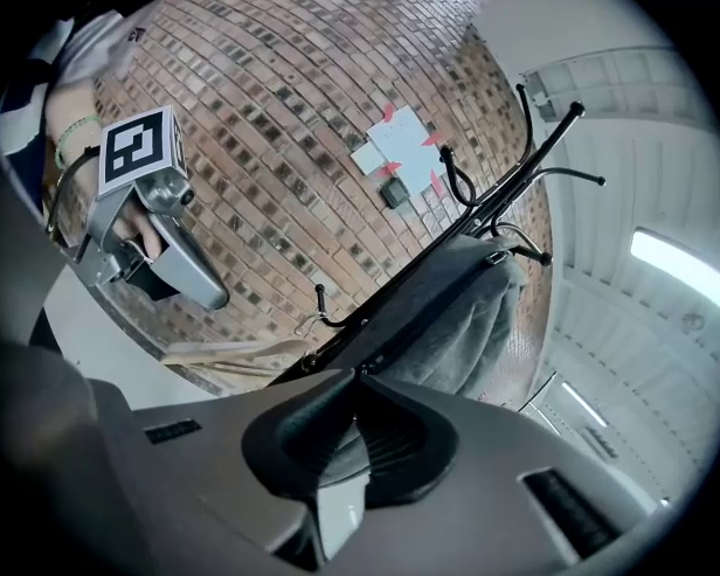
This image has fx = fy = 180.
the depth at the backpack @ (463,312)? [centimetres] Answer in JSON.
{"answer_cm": 11.2}
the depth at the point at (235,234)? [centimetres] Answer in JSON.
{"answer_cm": 51.5}
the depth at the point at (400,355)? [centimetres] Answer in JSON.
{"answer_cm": 11.8}
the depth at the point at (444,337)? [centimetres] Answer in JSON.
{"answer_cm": 11.1}
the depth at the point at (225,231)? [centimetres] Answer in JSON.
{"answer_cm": 50.0}
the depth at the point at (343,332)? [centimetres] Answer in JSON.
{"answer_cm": 28.3}
